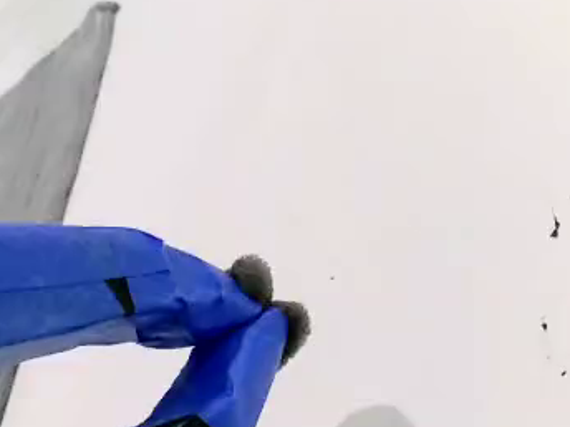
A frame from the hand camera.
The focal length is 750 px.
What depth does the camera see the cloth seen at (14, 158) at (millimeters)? 471 millimeters
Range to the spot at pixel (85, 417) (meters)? 0.262 meters
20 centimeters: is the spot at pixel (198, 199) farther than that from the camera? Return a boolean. true
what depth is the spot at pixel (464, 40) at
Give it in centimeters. 20.3 centimeters
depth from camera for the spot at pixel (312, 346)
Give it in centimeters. 19.1 centimeters
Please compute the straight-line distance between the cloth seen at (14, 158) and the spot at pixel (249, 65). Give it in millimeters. 234 millimeters
